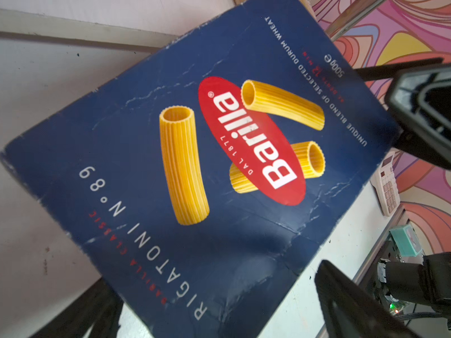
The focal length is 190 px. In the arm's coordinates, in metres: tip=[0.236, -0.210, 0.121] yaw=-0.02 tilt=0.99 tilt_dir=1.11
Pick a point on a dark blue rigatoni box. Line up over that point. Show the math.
Dark blue rigatoni box: pixel (199, 173)
Where the gripper would land: (219, 274)
Gap right in the image ≈ -0.019 m
Gap up in the image ≈ 0.043 m
Image right, in the arm's axes = (cos(yaw), sin(yaw)) = (cos(-0.02), sin(-0.02)) = (1.000, -0.020)
Image up, in the arm's axes = (-sin(yaw), cos(yaw)) = (0.020, 1.000)
Move = gap right × image right + gap up × image up = -0.019 × (1.000, -0.020) + 0.043 × (0.020, 1.000) = (-0.018, 0.043) m
New position = tip + move = (0.236, -0.210) + (-0.018, 0.043) = (0.218, -0.167) m
Length of the move = √((-0.018)² + 0.043²) = 0.047 m
Lined up before the move (within 0.02 m)? 0.047 ≥ 0.02, so no
